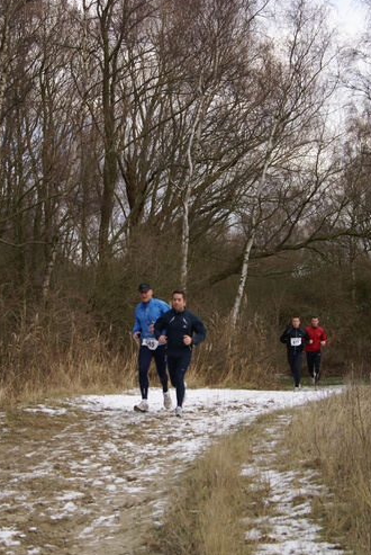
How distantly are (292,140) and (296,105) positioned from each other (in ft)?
3.76

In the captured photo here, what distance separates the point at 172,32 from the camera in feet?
58.7

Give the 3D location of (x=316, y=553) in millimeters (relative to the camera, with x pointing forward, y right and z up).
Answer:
(3387, 684, -1441)

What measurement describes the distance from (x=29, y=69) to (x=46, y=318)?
7.13 m

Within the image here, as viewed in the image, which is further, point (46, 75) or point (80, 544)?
point (46, 75)

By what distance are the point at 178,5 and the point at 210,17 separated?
38.9 inches

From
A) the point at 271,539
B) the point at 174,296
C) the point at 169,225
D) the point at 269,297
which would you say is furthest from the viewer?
the point at 269,297

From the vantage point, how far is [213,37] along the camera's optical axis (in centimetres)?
1772

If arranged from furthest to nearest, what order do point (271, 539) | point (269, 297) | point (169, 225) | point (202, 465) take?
point (269, 297) → point (169, 225) → point (202, 465) → point (271, 539)

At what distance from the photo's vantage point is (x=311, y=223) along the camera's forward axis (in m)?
25.6

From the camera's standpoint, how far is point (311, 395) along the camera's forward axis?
11.5 meters

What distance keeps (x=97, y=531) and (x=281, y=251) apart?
62.3 ft

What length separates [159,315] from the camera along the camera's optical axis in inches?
356

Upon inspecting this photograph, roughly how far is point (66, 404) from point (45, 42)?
33.3ft

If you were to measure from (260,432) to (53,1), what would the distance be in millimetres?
13867

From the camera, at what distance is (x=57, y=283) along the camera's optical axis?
604 inches

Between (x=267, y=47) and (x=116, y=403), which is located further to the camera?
(x=267, y=47)

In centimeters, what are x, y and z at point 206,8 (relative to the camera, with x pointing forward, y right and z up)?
(1777, 59, 758)

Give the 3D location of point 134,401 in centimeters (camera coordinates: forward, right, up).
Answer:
(994, -80, -193)

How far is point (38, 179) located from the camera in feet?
44.2

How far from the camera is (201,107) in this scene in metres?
17.8

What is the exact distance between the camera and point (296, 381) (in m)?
15.5

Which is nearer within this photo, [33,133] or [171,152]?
[33,133]
